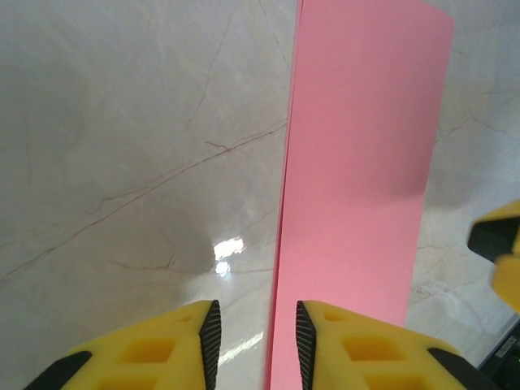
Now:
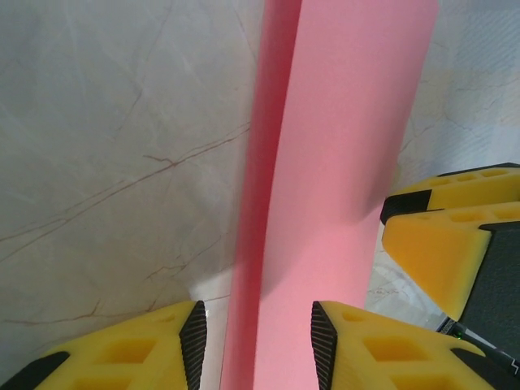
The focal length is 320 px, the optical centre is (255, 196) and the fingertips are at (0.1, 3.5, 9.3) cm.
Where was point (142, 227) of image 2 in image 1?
[204, 199]
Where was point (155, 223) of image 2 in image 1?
[214, 197]
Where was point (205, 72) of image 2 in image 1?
[250, 80]
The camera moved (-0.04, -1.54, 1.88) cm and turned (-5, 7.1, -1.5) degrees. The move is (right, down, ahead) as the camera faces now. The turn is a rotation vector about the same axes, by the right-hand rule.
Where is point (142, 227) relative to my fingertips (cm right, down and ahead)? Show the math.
Same point in image 1: (204, 199)
Lens distortion: small
With the camera's turn undone = (204, 199) rotated by (5, -7.1, 1.5) degrees = (162, 169)
Disparity in y = 169 − 227 = -58 px
Pixels from centre = 169 − 196 = -27 px
Depth = (focal length × move down − pixels from centre × move ahead) / disparity = (320 × (-1.54) − (-27) × 1.88) / (-58) = (-492.8 − (-50.76)) / (-58) = -442.04 / (-58) = 7.6 cm
Right of the camera = (x − centre x) × depth / focal length = (142 − 255) × 7.6 / 320 = -2.7 cm
Down from the camera = (y − centre y) × depth / focal length = (227 − 196) × 7.6 / 320 = 0.7 cm
Offset = (right, down, depth) − fingertips = (-2.7, 0.7, 7.6) − (0.1, 3.5, 9.3) = (-2.8, -2.8, -1.7) cm
Is that point where the fingertips would close? no
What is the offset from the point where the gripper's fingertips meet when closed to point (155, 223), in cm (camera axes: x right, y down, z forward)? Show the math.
Same point in image 1: (214, 197)
Lens distortion: small
With the camera's turn undone = (214, 197) rotated by (5, -7.1, 1.5) degrees = (173, 167)
Disparity in y = 167 − 223 = -56 px
Pixels from centre = 167 − 196 = -29 px
Depth = (focal length × move down − pixels from centre × move ahead) / disparity = (320 × (-1.54) − (-29) × 1.88) / (-56) = (-492.8 − (-54.52)) / (-56) = -438.28 / (-56) = 7.8 cm
Right of the camera = (x − centre x) × depth / focal length = (155 − 255) × 7.8 / 320 = -2.4 cm
Down from the camera = (y − centre y) × depth / focal length = (223 − 196) × 7.8 / 320 = 0.7 cm
Offset = (right, down, depth) − fingertips = (-2.4, 0.7, 7.8) − (0.1, 3.5, 9.3) = (-2.5, -2.8, -1.5) cm
Is that point where the fingertips would close? no
